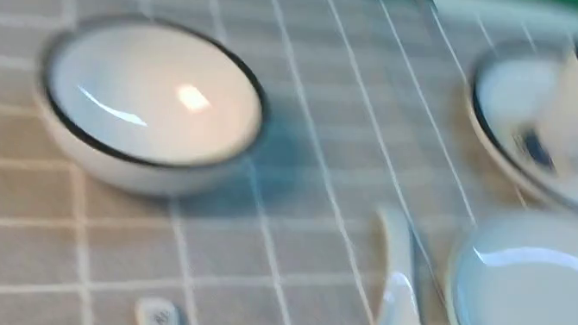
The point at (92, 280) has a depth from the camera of 38.3 centimetres.
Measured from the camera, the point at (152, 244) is 40.8 centimetres away.
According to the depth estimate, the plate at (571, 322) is 44.7 centimetres from the camera.
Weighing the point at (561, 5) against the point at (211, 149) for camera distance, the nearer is the point at (211, 149).
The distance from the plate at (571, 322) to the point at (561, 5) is 40.5 centimetres.
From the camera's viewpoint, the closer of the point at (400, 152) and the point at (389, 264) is the point at (389, 264).
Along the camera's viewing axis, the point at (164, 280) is 39.5 centimetres out.
